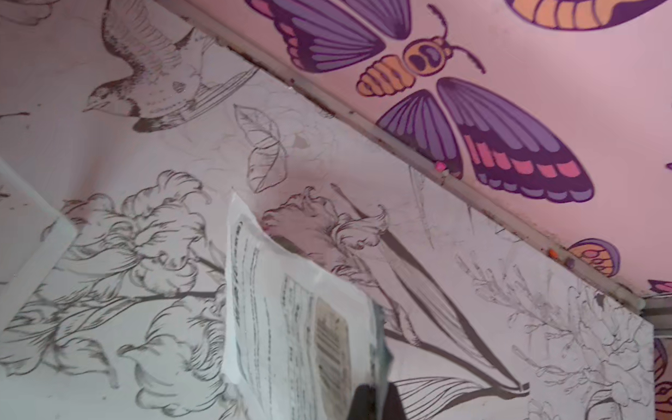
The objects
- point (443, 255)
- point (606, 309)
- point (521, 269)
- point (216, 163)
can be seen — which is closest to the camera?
point (216, 163)

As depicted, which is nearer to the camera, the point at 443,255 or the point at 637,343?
the point at 443,255

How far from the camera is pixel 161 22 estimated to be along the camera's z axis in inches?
11.14

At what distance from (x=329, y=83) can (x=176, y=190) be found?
0.155 meters

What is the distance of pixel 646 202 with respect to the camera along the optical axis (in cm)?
29.4

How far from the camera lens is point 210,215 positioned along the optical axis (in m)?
0.256

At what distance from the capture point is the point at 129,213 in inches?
9.49

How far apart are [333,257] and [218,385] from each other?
10.4 cm

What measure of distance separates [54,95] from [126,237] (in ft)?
0.315

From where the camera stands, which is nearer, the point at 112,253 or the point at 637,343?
the point at 112,253

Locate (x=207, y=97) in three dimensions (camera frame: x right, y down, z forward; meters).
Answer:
(-0.092, -0.078, 0.279)

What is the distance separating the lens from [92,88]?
0.255m

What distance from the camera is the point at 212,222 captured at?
0.837ft

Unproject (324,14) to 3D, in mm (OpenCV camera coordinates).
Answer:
(-8, -138, 276)

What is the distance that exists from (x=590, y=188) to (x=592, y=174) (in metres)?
0.019

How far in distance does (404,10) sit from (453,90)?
0.232ft

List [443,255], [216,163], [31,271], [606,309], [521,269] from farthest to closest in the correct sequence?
1. [606,309]
2. [521,269]
3. [443,255]
4. [216,163]
5. [31,271]

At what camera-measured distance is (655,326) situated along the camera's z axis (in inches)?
15.41

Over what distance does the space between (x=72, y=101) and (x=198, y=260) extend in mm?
122

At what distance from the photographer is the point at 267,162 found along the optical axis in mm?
280

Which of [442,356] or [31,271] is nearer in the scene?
[31,271]

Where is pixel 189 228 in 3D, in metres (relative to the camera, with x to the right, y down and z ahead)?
(-0.093, 0.011, 0.250)

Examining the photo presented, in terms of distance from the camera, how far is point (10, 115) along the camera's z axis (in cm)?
23.6
